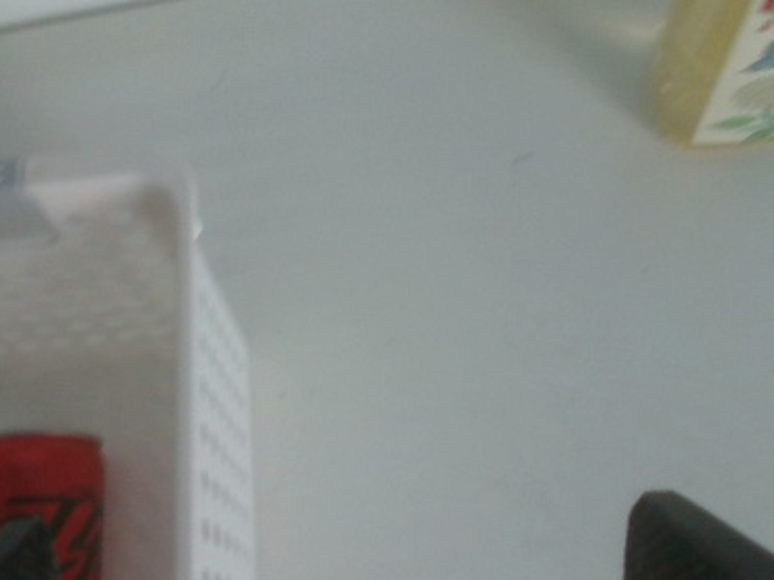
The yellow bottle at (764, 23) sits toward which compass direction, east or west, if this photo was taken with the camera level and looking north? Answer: East.
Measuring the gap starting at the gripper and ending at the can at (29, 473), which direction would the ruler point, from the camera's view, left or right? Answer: Left.
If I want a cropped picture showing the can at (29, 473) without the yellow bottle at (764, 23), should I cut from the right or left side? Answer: Right.
